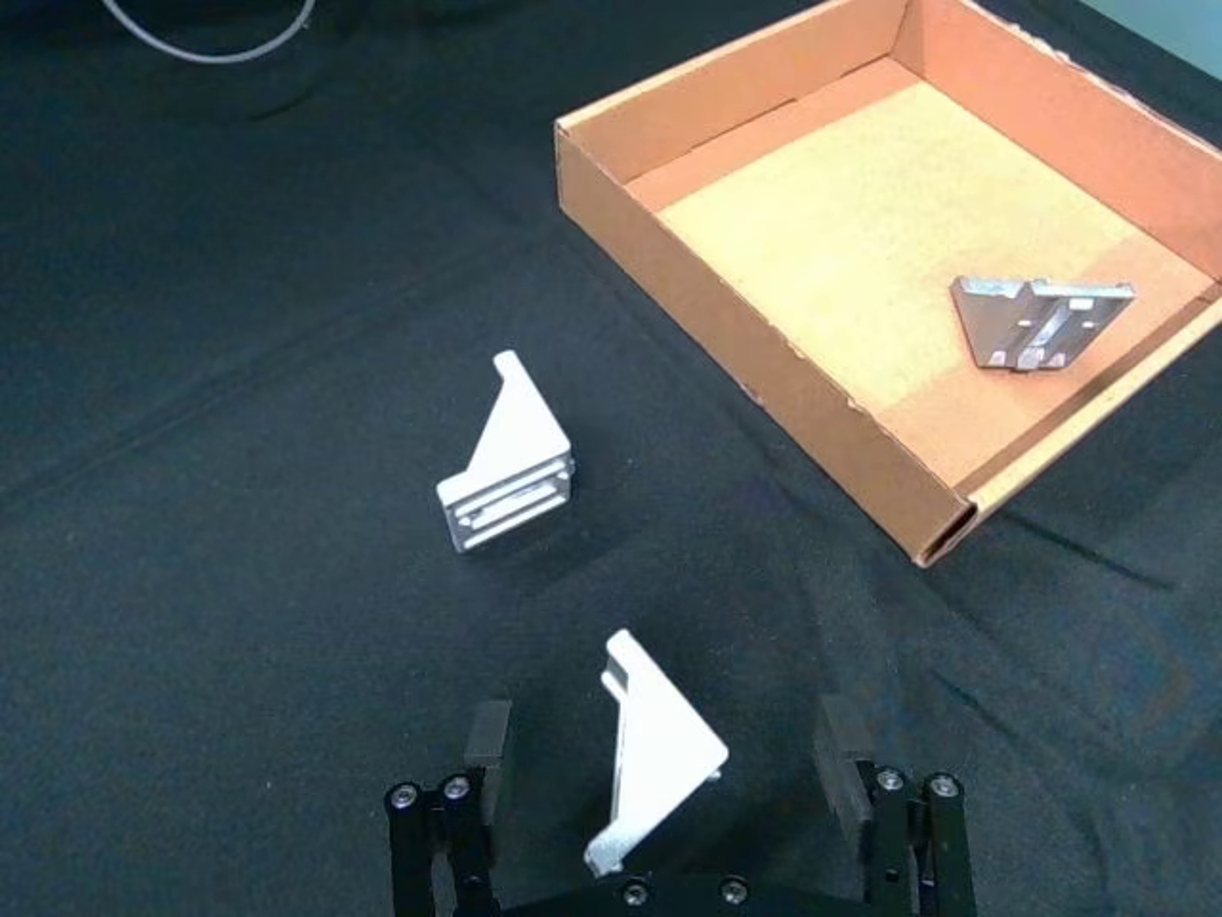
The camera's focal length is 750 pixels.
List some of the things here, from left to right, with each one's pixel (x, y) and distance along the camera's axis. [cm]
silver metal bracket: [520, 469]; 21.0 cm
silver metal bracket: [665, 751]; 17.4 cm
brown cardboard box: [806, 193]; 31.8 cm
silver metal bracket: [1033, 323]; 25.0 cm

